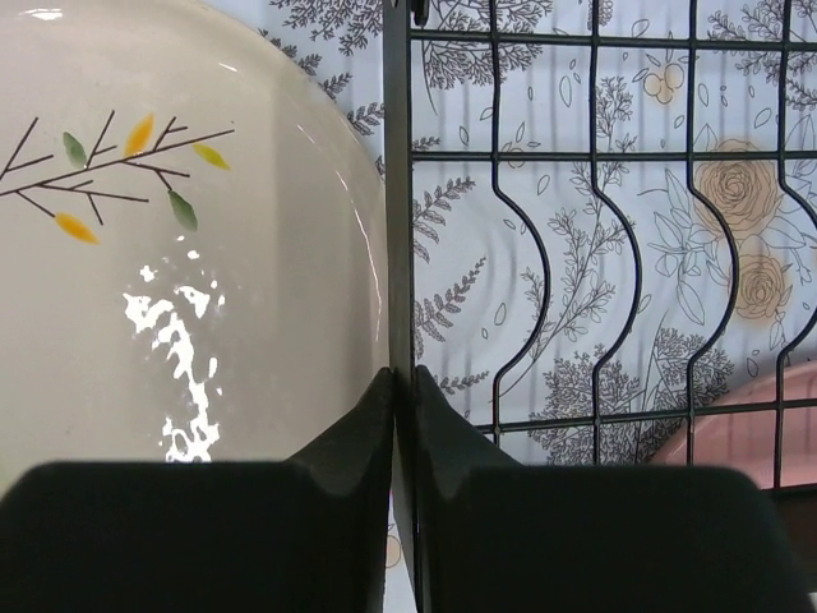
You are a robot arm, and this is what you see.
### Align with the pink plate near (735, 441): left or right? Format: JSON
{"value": "right"}

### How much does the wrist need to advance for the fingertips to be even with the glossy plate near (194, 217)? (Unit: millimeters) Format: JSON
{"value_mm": 48}

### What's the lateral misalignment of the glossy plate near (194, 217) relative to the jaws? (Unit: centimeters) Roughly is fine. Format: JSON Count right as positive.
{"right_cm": -7}

